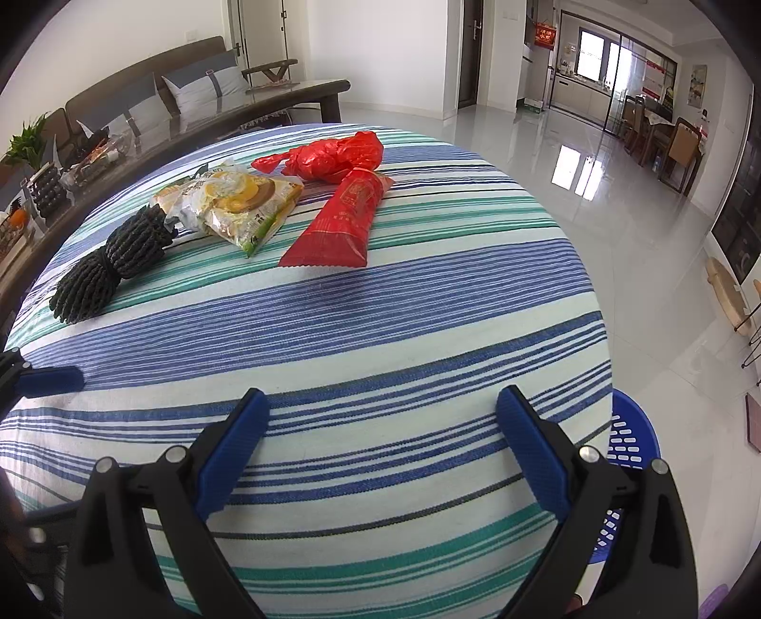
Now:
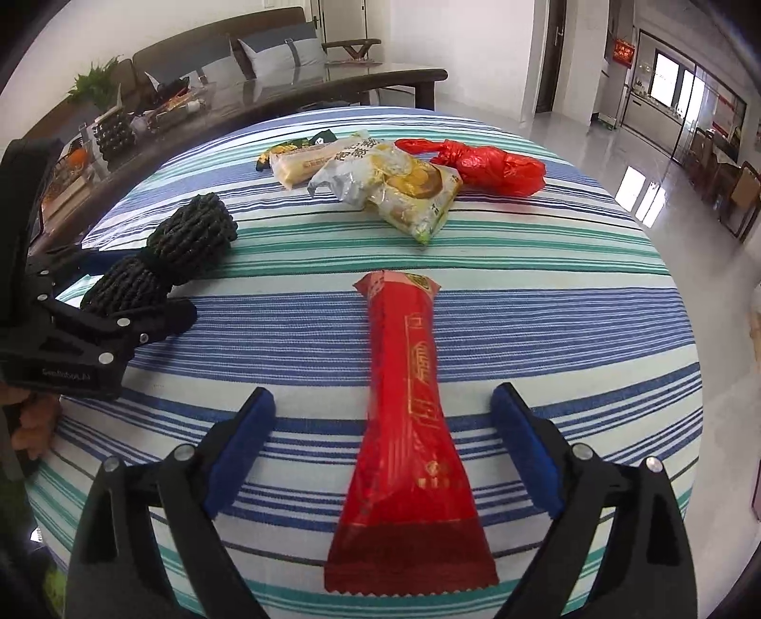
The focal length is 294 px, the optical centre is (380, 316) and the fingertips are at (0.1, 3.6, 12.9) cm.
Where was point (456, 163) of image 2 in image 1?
[299, 168]
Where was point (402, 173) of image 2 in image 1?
[232, 193]
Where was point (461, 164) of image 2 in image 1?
[302, 168]
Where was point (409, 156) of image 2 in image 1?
[248, 175]
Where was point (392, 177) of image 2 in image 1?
[220, 200]
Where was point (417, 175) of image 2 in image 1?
[248, 191]
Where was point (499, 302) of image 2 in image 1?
[309, 290]
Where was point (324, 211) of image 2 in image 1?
[188, 240]
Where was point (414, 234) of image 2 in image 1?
[238, 246]
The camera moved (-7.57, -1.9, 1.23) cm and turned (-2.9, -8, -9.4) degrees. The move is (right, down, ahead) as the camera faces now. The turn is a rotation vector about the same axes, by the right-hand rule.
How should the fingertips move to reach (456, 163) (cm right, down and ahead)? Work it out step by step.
In image 1: (299, 168)
Lens distortion: too large to triangulate
Depth by eye ~ 20.0 cm
Right of the camera ~ 5.9 cm
Down from the camera ~ -11.8 cm
Offset = (right, down, depth) - fingertips = (5.9, -11.8, 20.0) - (0.1, 3.6, 12.9) = (5.8, -15.4, 7.1) cm
Between the fingers? no
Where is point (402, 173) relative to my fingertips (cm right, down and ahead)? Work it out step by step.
In image 1: (232, 193)
Lens distortion: too large to triangulate
Depth by eye ~ 16.6 cm
Right of the camera ~ 1.4 cm
Down from the camera ~ -8.8 cm
Offset = (right, down, depth) - fingertips = (1.4, -8.8, 16.6) - (0.1, 3.6, 12.9) = (1.3, -12.4, 3.7) cm
Between the fingers? no
